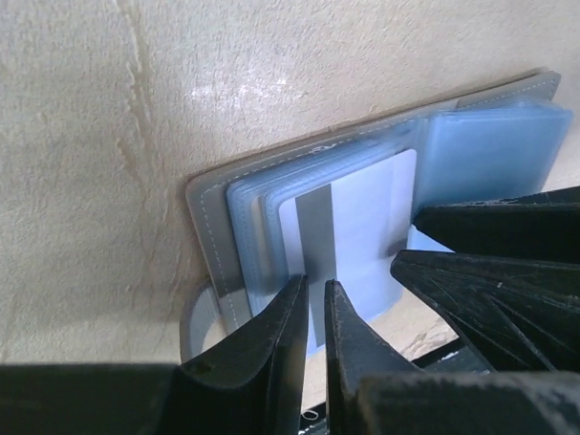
Identify whichever of point (507, 324) and point (397, 239) lies farther from the camera.
point (397, 239)
Need the camera-distance difference: point (138, 353) minus point (85, 156).
about 0.048 m
distance camera the stiff white card at (361, 216)
about 0.145 m
Work out how far point (257, 11) is from the camera's viewpoint.
about 0.102 m
